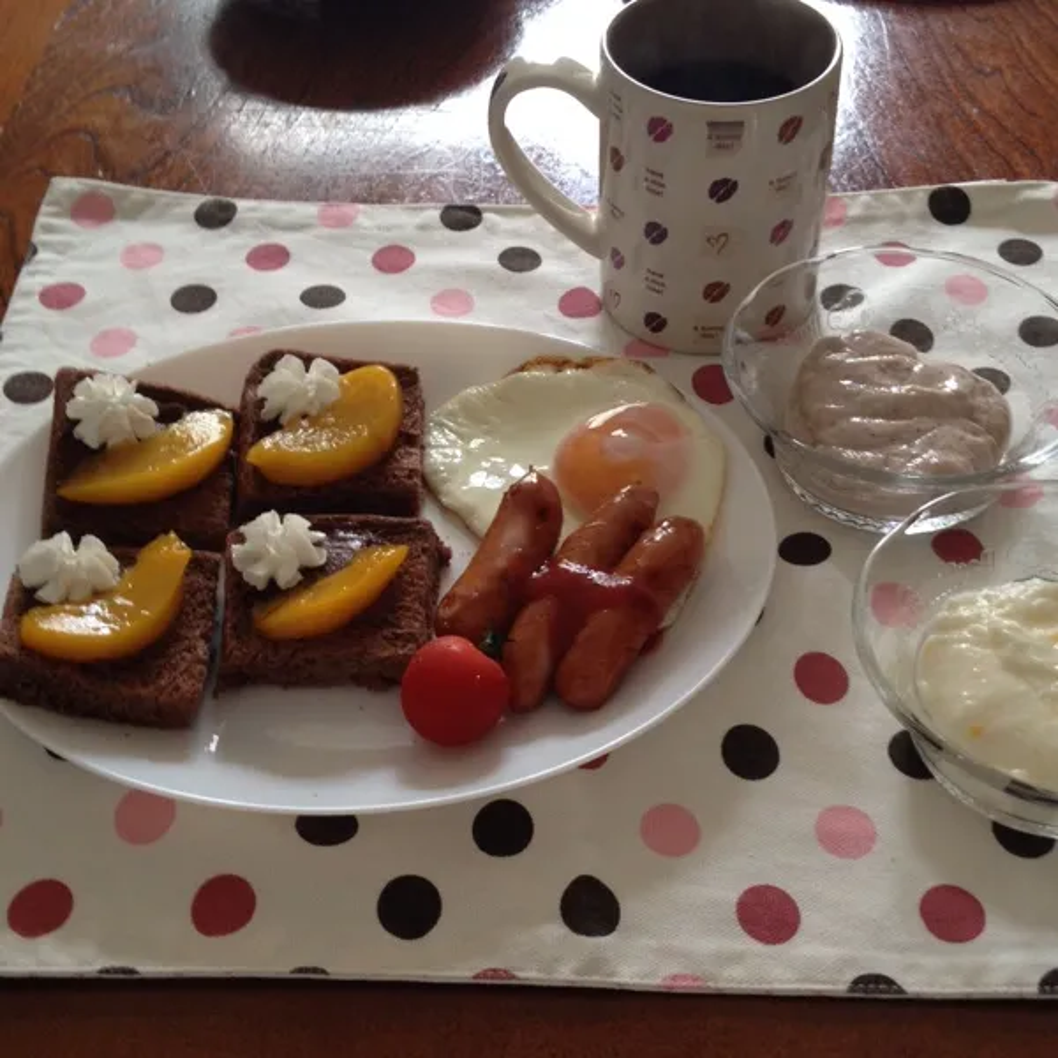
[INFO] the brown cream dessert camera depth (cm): 59
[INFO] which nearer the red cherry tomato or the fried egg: red cherry tomato
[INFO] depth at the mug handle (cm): 65
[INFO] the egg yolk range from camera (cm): 60
